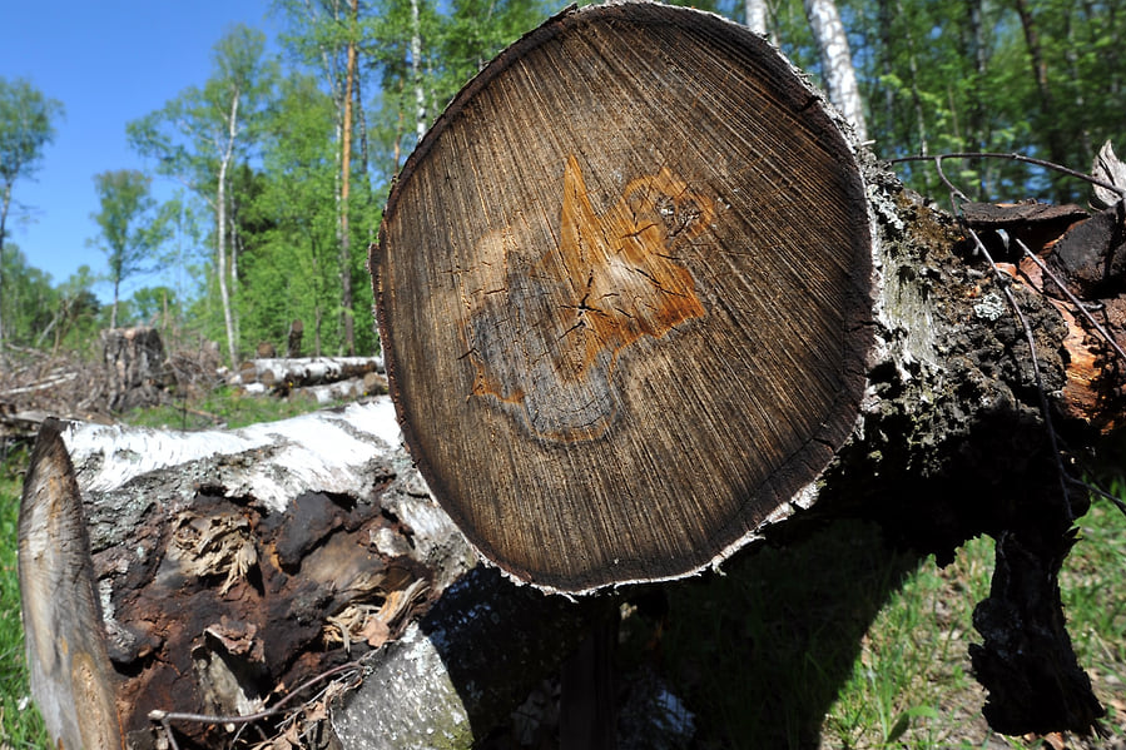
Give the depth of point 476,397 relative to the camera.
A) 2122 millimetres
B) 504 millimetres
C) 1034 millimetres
B
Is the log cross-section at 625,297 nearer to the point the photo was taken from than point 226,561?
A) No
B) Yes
B
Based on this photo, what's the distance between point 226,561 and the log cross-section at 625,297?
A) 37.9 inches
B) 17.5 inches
B
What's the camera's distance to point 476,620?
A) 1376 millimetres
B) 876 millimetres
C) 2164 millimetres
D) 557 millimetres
D
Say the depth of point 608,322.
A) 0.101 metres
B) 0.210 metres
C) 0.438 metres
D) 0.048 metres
C
